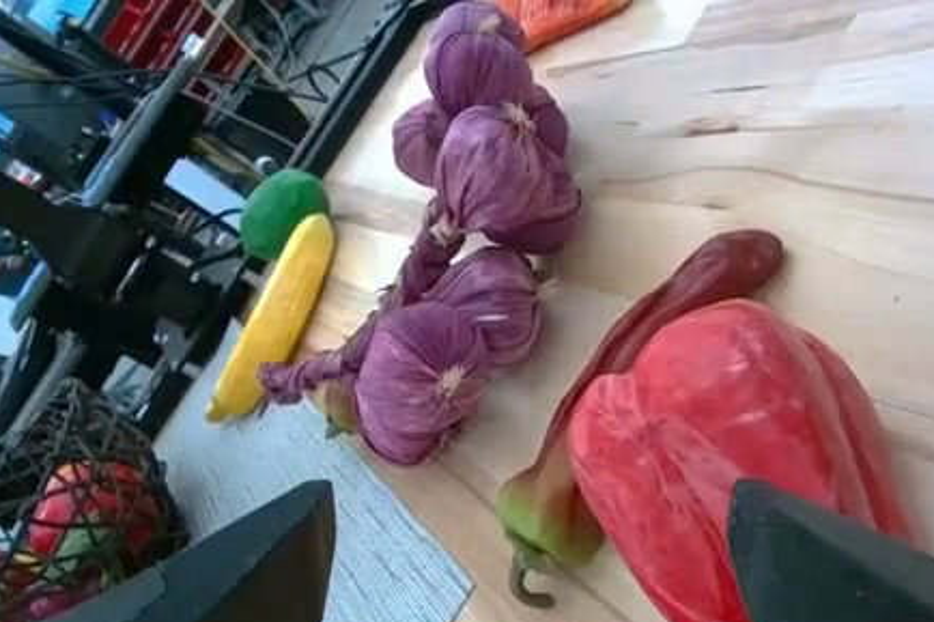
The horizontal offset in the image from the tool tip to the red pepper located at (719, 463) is 3.7cm right.
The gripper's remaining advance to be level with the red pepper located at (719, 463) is 2.3cm.
